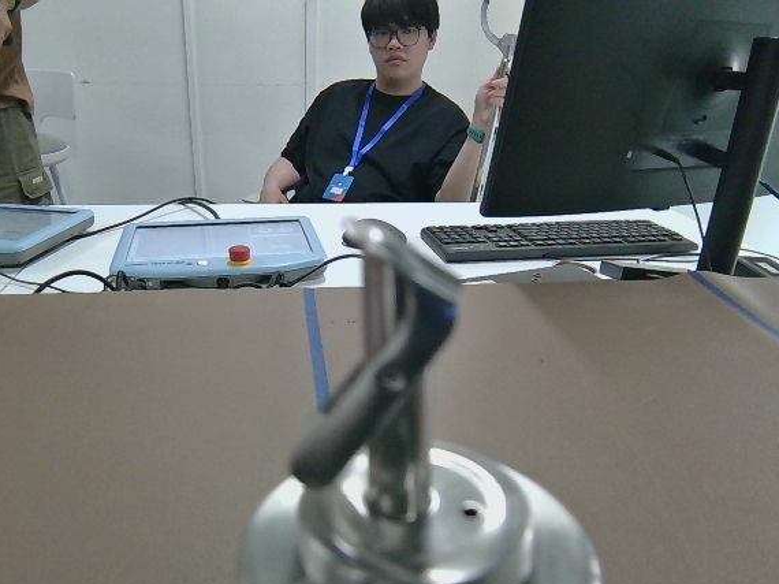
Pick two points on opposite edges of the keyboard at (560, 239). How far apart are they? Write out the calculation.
Physical size ≈ 43.4 cm
Edges: (428, 245), (681, 235)
Size in the image = √((681 − 428)² + (245 − 235)²) = 253 px
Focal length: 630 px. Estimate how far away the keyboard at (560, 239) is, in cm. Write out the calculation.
Distance = focal length × physical size / size in the image = 630 × 43.4 / 253 = 108.1 cm
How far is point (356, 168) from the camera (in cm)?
164.3
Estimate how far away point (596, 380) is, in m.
0.468
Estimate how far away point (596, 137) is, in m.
0.708
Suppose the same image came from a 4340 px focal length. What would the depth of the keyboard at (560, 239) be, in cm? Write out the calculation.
Distance = focal length × physical size / size in the image = 4340 × 43.4 / 253 = 744.5 cm
